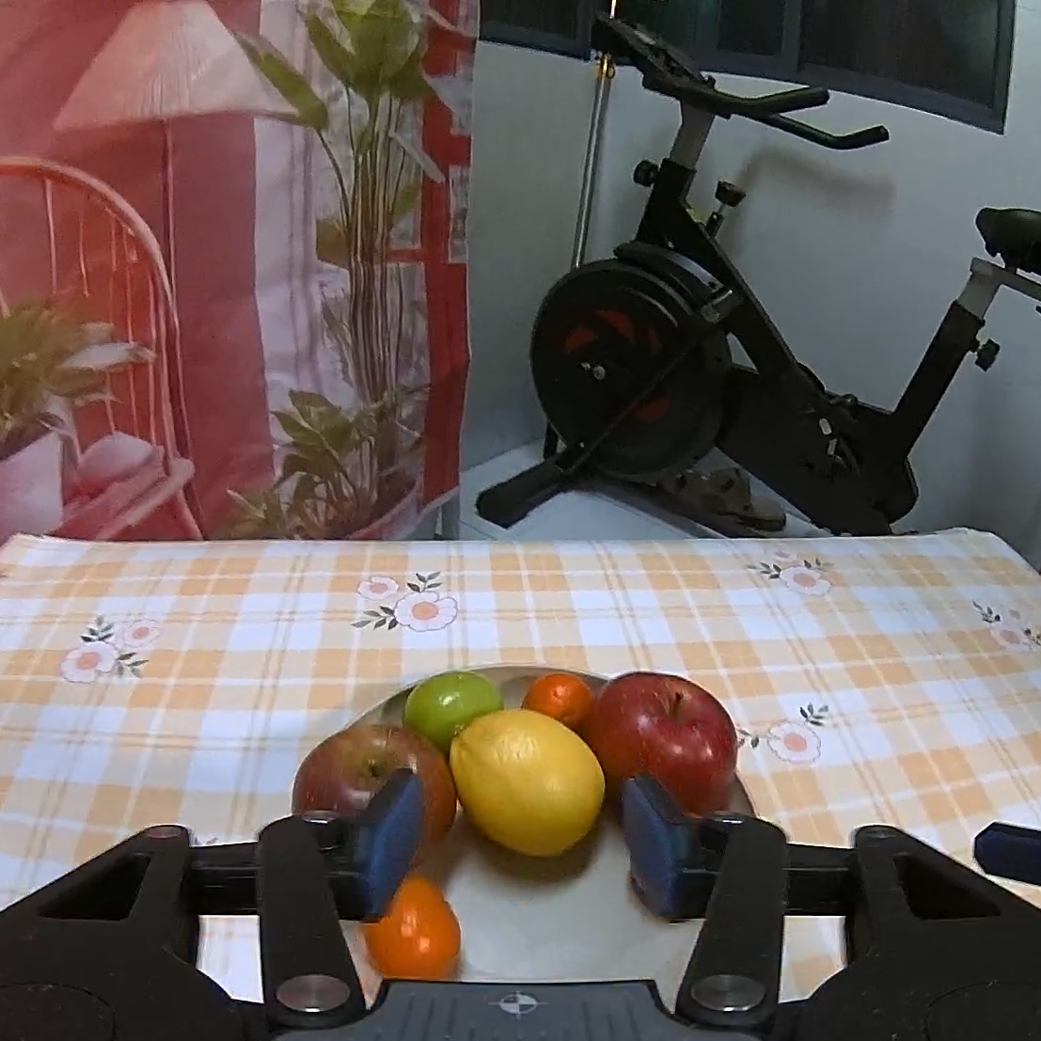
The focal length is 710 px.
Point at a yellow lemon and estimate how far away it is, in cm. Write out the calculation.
Position in the image: (526, 774)
Edge pixels: (470, 724), (582, 836)
Size in the image = √((582 - 470)² + (836 - 724)²) = 158 px
Actual size ≈ 6.3 cm
Depth = focal length · actual size / size in the image = 710 · 6.3 / 158 = 28.3 cm
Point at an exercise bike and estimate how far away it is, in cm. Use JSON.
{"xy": [640, 388], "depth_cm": 131.2}
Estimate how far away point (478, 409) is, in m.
1.522
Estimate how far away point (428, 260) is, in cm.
84.7
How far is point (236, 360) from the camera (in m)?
0.660
